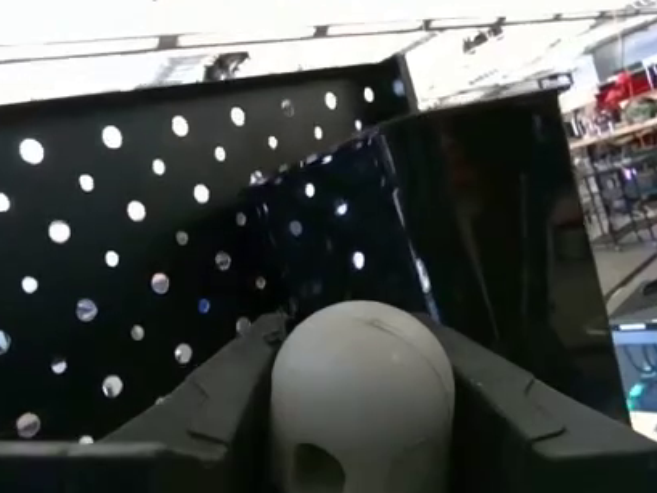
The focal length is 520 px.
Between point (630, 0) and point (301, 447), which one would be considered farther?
point (630, 0)

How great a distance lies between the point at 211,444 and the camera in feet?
0.189

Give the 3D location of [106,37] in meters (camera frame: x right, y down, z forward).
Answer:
(-1.316, -1.239, 3.014)

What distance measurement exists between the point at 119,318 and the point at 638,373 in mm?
1943

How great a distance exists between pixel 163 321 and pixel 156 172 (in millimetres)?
51

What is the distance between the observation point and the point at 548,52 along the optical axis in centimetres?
548.6

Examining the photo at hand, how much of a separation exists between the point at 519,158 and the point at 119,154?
12.5 cm

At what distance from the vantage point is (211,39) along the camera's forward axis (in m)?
3.385

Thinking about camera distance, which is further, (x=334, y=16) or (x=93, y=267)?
(x=334, y=16)

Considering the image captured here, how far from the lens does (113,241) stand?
6.49 inches

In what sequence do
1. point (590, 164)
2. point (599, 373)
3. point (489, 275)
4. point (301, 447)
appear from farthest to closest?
point (590, 164)
point (599, 373)
point (489, 275)
point (301, 447)

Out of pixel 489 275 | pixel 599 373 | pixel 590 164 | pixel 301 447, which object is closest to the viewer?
pixel 301 447

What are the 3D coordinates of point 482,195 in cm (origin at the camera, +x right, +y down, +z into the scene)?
(4.1, -1.4, 14.1)

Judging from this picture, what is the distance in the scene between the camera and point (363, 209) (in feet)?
0.478

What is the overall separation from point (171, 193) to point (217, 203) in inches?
0.70

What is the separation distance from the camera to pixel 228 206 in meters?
0.192

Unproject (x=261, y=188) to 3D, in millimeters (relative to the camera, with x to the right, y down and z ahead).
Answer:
(-25, -21, 189)

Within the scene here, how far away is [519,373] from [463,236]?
64mm

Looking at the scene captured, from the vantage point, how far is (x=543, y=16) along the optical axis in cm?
512.7

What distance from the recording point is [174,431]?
6.0cm

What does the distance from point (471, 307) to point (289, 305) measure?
0.076 meters

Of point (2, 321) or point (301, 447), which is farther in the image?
point (2, 321)

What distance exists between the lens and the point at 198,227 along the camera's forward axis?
18.3 cm
